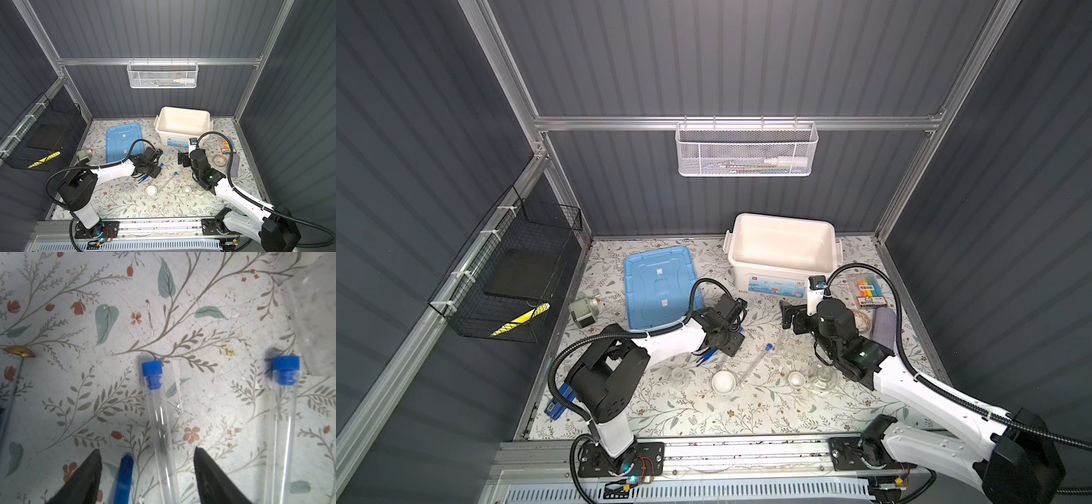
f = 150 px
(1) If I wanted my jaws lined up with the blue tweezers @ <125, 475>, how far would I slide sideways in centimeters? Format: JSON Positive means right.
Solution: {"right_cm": -1.7}
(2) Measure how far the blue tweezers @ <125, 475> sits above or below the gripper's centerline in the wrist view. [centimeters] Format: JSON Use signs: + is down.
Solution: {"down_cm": 3.3}
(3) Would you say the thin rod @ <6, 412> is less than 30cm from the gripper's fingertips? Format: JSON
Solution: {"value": true}
